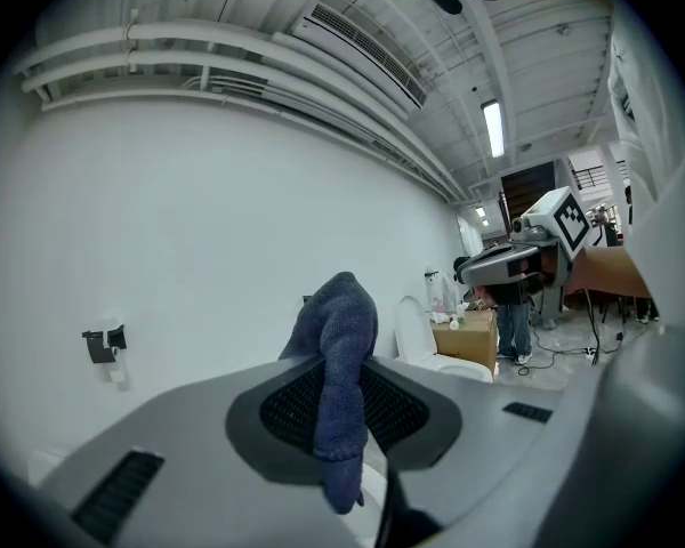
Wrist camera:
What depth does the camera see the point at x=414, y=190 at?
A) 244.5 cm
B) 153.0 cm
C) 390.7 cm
A) 244.5 cm
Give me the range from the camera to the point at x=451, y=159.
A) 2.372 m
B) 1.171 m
A) 2.372 m
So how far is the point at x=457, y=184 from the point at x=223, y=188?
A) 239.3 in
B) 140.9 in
B) 140.9 in
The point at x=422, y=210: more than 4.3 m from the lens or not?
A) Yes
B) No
B) No
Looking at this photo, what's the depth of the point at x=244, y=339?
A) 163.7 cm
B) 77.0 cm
B) 77.0 cm
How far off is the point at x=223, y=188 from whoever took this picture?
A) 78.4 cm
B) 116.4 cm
A) 78.4 cm
